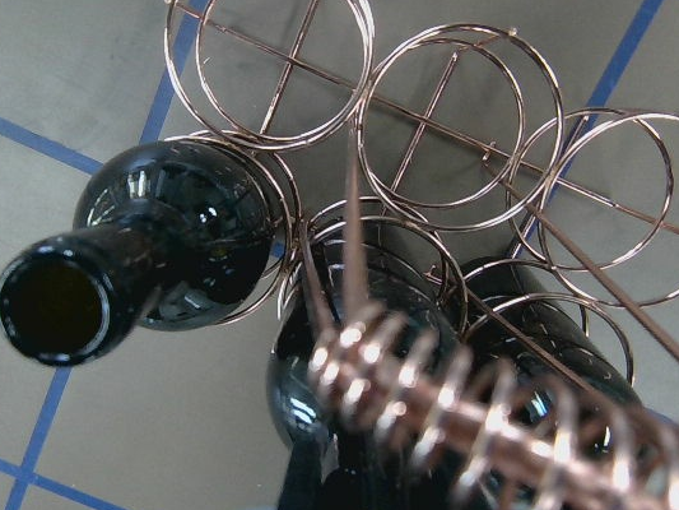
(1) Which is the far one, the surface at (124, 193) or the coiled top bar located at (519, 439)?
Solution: the surface at (124, 193)
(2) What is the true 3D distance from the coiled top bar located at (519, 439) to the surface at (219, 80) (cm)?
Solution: 30 cm
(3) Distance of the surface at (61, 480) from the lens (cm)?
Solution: 43 cm
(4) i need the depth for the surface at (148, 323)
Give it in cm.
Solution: 20 cm
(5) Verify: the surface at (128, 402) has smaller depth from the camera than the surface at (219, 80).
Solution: no
